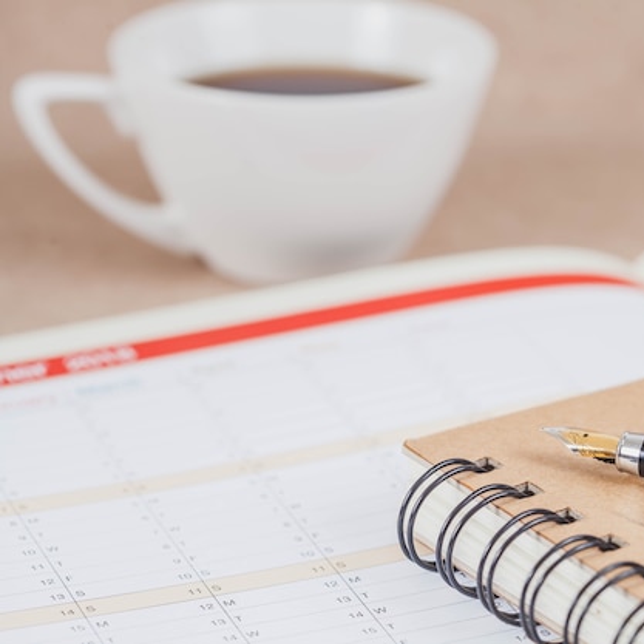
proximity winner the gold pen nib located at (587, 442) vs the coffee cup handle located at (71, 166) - The gold pen nib.
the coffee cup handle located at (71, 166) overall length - 6 cm.
